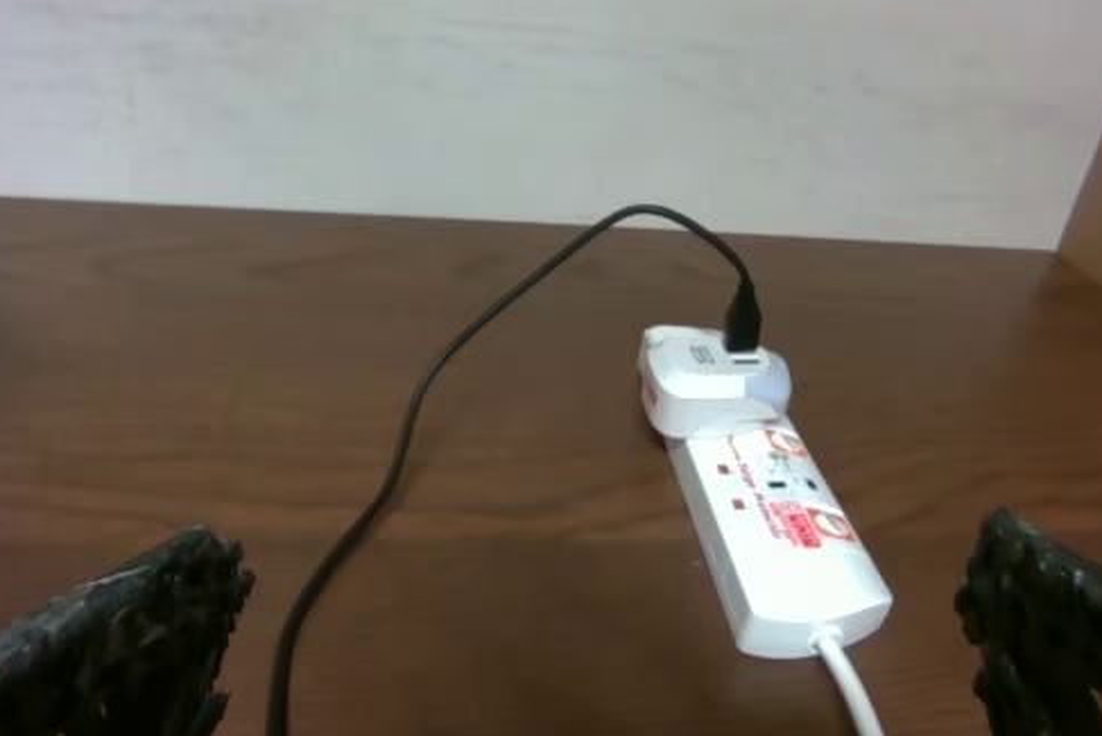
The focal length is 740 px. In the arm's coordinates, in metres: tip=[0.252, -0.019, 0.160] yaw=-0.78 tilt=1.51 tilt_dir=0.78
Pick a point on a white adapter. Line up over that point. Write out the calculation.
White adapter: pixel (804, 592)
Spot straight below the gripper: below the image
Offset right in the image ~ 0.095 m
Offset up in the image ~ 0.132 m
Image right, in the arm's axes = (cos(yaw), sin(yaw)) = (cos(-0.78), sin(-0.78)) = (0.711, -0.703)
Image up, in the arm's axes = (-sin(yaw), cos(yaw)) = (0.703, 0.711)
Move = offset right * image right + offset up * image up = 0.095 * (0.711, -0.703) + 0.132 * (0.703, 0.711) = (0.160, 0.027) m
Goal = tip + move = (0.252, -0.019) + (0.160, 0.027) = (0.412, 0.008) m
Length of the move = sqrt(0.160**2 + 0.027**2) = 0.162 m
Already lined up (within 0.02 m)? 0.162 >= 0.02, so no
